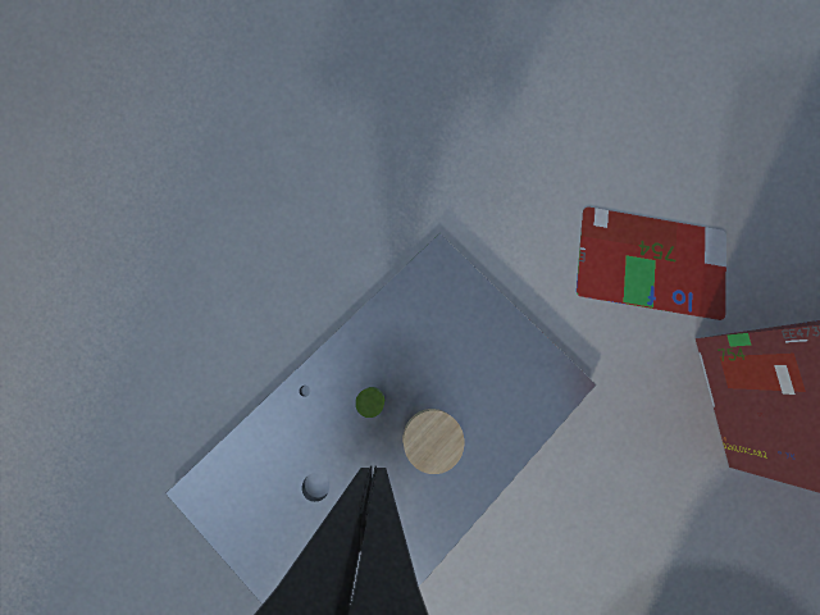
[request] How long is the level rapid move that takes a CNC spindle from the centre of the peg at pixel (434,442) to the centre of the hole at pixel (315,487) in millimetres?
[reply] 60
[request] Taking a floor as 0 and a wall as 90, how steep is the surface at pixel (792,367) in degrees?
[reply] 90
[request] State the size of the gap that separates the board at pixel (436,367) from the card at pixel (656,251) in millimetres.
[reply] 33
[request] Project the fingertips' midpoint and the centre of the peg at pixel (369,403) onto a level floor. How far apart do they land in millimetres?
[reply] 20
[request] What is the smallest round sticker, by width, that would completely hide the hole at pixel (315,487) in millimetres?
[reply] 13
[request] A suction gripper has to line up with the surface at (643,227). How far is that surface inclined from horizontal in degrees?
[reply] 0
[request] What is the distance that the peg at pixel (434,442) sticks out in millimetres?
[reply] 9
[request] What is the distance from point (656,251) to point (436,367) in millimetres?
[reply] 145
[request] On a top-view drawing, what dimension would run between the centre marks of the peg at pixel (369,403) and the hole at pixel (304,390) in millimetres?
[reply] 33
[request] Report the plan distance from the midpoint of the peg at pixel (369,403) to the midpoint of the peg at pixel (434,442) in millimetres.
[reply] 35
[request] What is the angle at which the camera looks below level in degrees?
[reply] 80
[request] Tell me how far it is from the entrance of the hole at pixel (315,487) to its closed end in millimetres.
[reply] 6
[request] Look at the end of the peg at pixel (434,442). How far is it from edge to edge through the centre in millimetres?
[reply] 29
